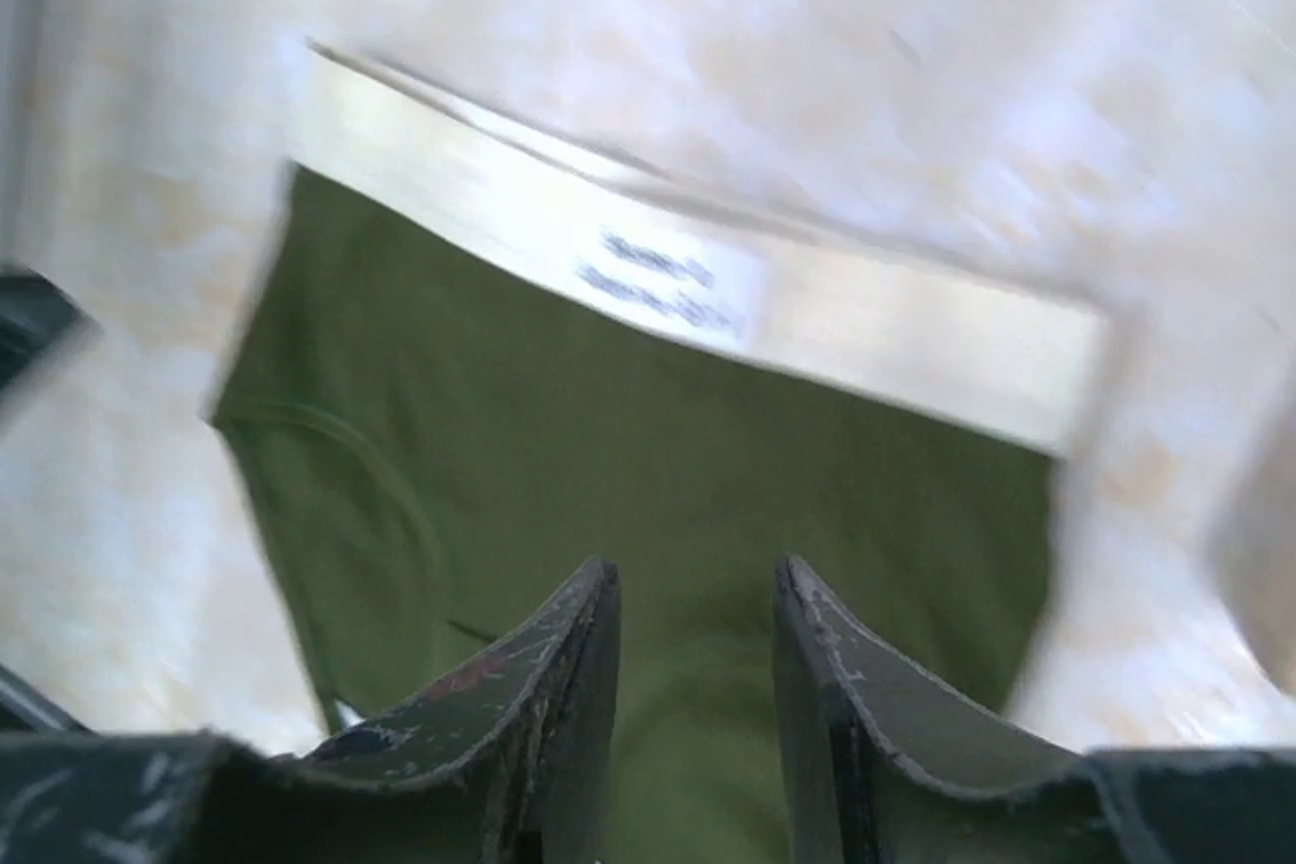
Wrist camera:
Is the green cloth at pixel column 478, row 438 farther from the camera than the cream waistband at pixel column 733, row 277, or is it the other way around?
the green cloth

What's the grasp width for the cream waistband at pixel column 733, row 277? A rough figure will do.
~0.04 m

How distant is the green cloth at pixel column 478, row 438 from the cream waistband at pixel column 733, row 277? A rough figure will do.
~0.10 m

